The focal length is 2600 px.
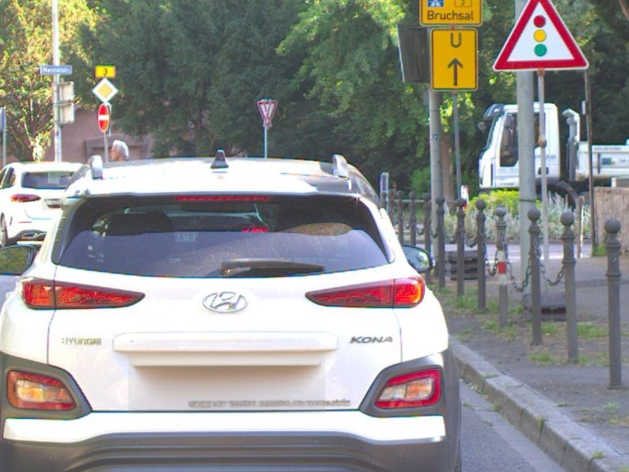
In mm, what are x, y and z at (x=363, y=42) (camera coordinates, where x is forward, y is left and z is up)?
(67511, -1280, 4979)

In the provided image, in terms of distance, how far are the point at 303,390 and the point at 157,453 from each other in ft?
1.86

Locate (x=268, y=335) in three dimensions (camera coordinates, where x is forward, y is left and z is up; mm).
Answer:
(9292, 166, -351)

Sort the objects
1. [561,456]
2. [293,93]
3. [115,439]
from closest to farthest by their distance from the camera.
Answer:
1. [115,439]
2. [561,456]
3. [293,93]

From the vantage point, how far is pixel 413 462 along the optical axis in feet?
30.8

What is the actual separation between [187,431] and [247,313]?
1.54ft

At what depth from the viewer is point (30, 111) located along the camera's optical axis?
3063 inches

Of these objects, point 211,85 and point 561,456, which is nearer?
point 561,456

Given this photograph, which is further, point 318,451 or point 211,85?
point 211,85

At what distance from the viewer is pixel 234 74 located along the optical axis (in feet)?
229

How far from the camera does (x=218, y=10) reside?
70.4 m

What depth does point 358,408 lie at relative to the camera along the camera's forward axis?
9361mm

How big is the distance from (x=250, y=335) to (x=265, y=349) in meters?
0.08

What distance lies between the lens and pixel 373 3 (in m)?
66.7

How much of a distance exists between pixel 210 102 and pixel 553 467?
58.2m

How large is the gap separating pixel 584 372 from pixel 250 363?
867cm

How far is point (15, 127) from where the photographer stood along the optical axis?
77294mm

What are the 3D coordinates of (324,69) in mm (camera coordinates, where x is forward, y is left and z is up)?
(68893, -258, 4391)

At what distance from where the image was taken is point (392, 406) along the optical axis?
939cm

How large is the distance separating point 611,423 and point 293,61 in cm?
5538

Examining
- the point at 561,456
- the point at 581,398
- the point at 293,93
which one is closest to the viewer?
the point at 561,456

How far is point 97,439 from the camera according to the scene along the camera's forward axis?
927cm
